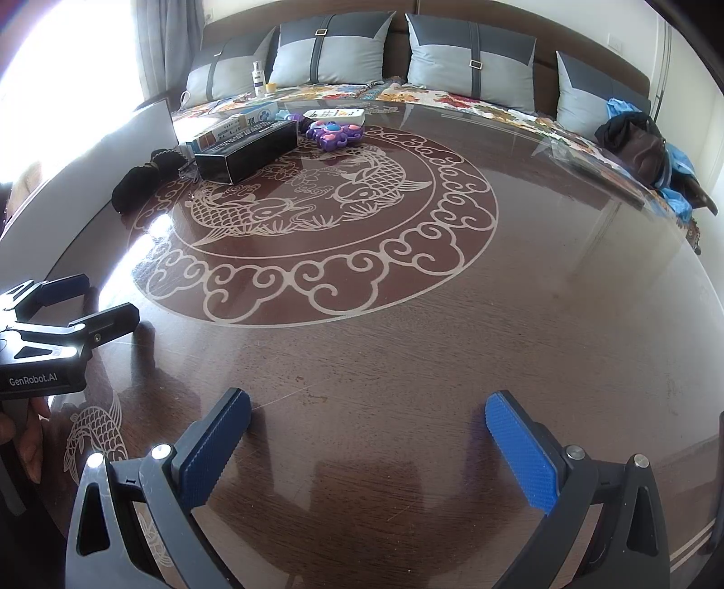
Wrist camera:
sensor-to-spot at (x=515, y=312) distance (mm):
142
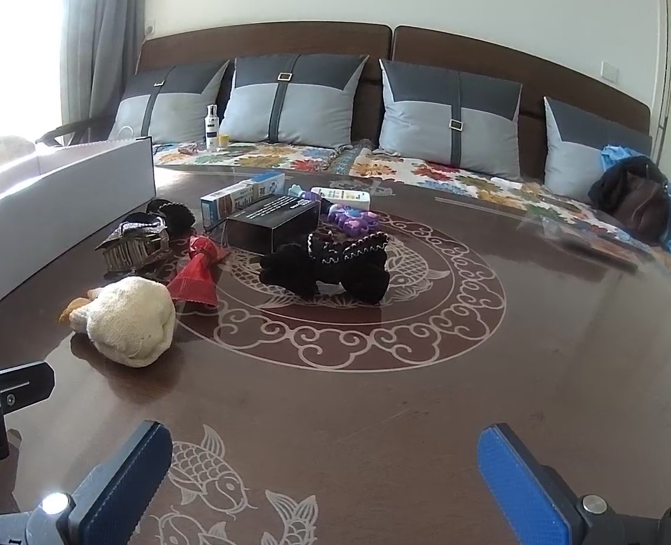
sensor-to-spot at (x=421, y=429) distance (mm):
194
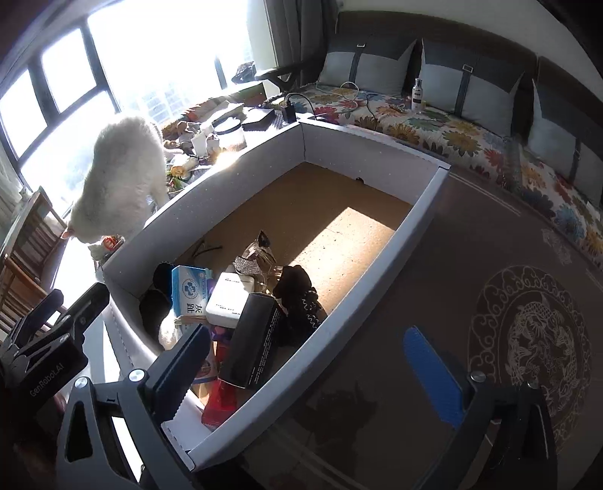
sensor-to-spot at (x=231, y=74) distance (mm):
2363
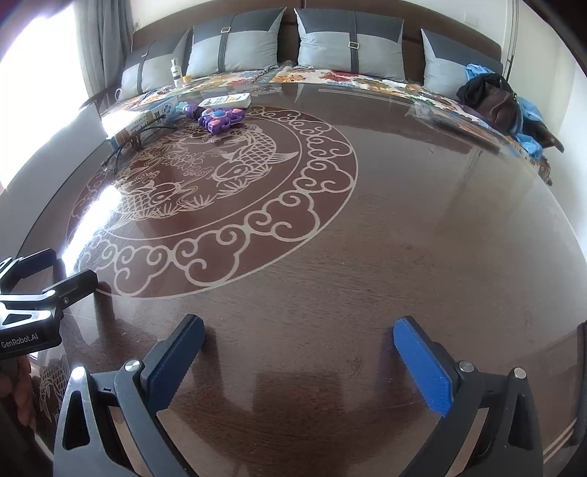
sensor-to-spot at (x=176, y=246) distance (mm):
146
